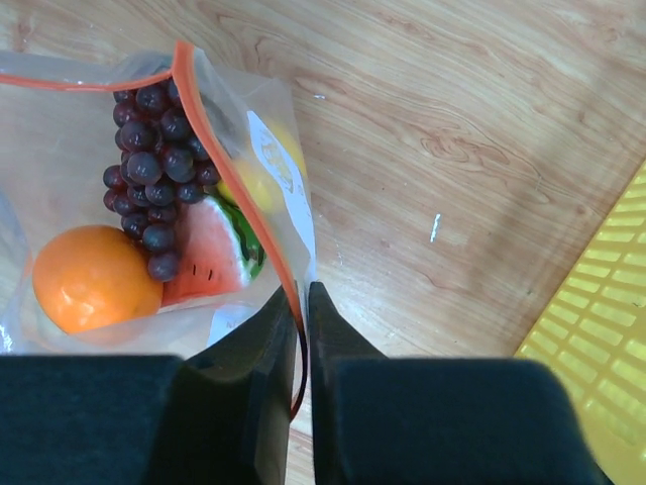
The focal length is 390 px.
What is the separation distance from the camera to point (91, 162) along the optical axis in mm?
345

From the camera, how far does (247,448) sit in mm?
56

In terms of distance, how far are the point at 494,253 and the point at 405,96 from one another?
0.16 meters

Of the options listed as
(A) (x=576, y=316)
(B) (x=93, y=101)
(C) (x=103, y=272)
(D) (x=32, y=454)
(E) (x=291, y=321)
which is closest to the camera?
(D) (x=32, y=454)

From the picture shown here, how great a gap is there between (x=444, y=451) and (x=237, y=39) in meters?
0.37

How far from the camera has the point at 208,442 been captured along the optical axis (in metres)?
0.04

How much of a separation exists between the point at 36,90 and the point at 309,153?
24.5 centimetres

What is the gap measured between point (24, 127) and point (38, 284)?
0.648 ft

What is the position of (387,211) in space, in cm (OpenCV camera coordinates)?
(6.0, -2.5, 35.3)

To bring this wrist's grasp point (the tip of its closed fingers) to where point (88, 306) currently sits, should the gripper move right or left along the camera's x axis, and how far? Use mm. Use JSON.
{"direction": "left", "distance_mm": 126}

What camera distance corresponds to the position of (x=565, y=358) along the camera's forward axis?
285 millimetres

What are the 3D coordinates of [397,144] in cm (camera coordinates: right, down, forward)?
(6.9, -8.4, 34.9)

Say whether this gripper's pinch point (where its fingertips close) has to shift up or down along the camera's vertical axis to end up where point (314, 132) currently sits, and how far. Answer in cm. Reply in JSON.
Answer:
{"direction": "up", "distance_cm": 11.4}

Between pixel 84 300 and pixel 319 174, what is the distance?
0.21 meters

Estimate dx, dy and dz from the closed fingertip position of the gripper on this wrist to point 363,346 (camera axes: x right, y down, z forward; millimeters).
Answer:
(16, 4, -62)

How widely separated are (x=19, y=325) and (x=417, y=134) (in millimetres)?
393

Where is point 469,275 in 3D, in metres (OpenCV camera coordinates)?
(0.137, 0.032, 0.358)

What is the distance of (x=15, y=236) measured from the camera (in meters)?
0.35

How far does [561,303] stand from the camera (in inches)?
12.98

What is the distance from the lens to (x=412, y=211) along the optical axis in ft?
1.16

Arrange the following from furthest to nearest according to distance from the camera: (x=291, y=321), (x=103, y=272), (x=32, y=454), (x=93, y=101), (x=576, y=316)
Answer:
(x=93, y=101), (x=576, y=316), (x=103, y=272), (x=291, y=321), (x=32, y=454)

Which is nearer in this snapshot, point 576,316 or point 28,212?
point 576,316

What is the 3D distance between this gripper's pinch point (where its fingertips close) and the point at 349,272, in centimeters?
20.9

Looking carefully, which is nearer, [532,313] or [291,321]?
[291,321]

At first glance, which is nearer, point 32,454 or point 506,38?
point 32,454

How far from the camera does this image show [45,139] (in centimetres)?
34.3

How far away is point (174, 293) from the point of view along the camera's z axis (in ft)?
0.88
